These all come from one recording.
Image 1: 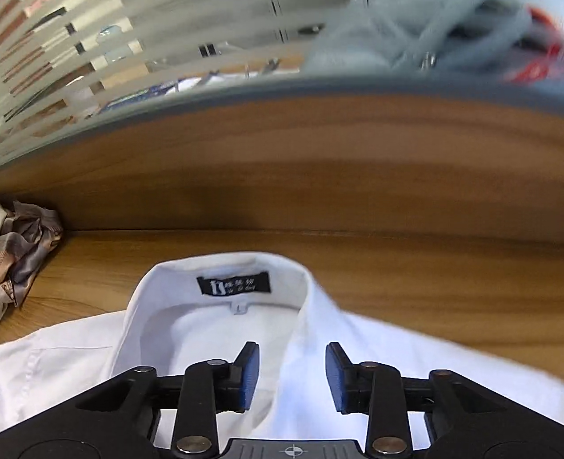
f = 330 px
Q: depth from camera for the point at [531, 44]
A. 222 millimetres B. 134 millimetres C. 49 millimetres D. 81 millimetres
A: B
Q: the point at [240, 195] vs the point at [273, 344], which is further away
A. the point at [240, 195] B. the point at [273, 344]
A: A
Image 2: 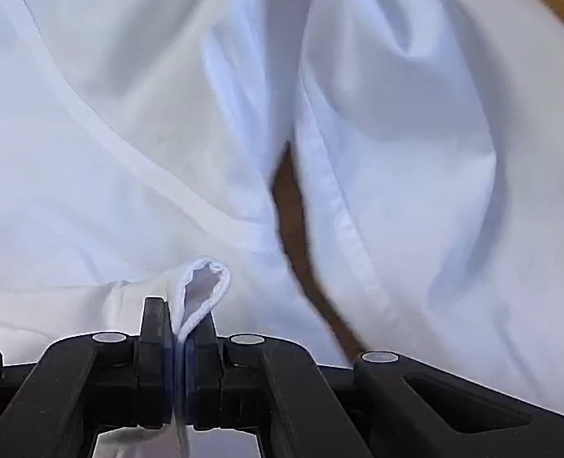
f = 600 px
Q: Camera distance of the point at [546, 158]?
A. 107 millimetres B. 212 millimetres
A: B
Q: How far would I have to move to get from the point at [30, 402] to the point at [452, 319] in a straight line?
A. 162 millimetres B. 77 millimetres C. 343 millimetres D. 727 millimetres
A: A
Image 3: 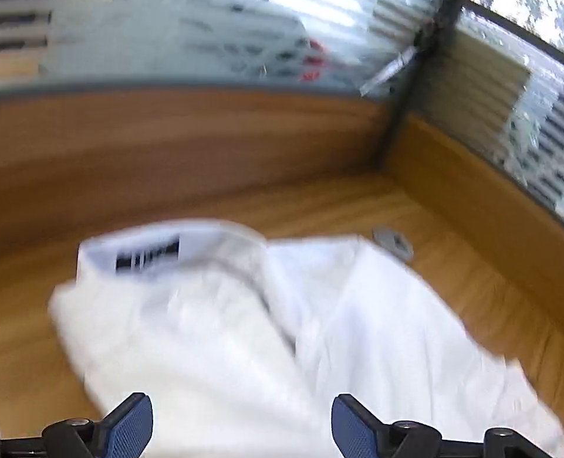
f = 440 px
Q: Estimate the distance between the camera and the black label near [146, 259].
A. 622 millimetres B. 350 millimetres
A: B
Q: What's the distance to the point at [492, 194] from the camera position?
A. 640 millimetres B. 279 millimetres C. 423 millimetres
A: A
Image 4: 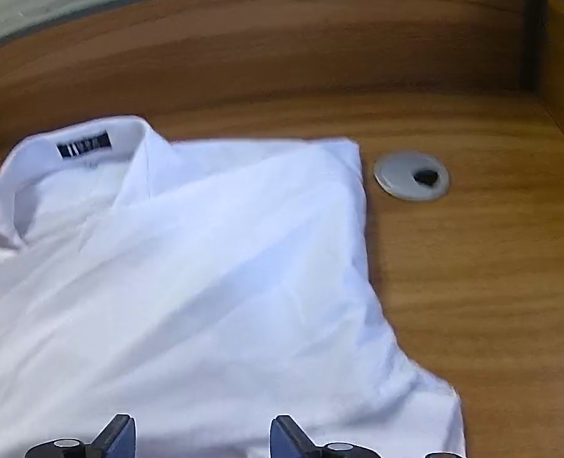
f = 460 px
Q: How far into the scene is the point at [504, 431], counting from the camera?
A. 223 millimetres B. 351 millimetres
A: A
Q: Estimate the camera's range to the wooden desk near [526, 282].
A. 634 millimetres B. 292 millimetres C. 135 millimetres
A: B
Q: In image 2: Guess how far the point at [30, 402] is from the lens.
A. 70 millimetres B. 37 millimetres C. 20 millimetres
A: A
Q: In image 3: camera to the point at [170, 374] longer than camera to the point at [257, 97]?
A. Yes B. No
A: B
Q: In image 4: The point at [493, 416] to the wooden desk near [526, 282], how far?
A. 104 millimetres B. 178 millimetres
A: A
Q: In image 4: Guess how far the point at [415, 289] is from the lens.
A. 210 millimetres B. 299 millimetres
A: B
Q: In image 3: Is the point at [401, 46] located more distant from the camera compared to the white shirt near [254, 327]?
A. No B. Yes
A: B
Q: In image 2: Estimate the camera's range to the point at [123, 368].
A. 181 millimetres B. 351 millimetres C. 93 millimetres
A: C
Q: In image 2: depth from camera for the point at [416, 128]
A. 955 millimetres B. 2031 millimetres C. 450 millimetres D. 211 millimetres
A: D
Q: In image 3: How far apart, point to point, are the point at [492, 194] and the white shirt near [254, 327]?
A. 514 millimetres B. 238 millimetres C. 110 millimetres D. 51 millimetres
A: A
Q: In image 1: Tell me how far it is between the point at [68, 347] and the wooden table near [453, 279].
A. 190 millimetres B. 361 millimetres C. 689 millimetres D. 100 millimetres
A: B
